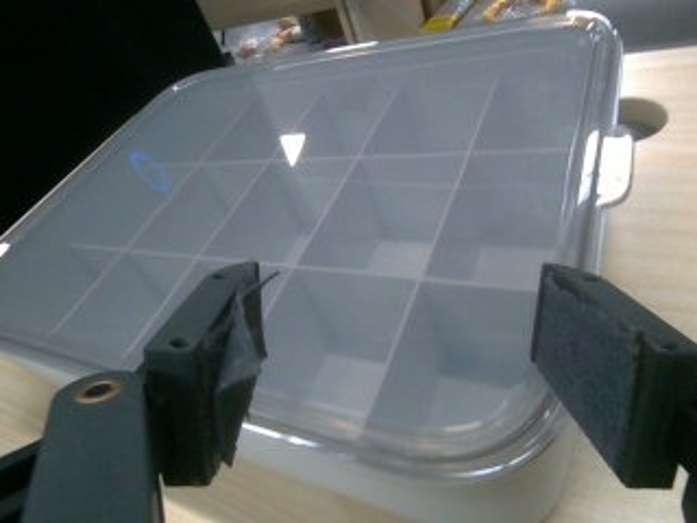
[INFO] the point at (x=695, y=426) distance to camera: 65 millimeters
[INFO] closer to camera (the point at (x=658, y=212) vs the point at (x=251, y=299)): the point at (x=251, y=299)
[INFO] the point at (x=103, y=410) distance from lens: 61 millimeters
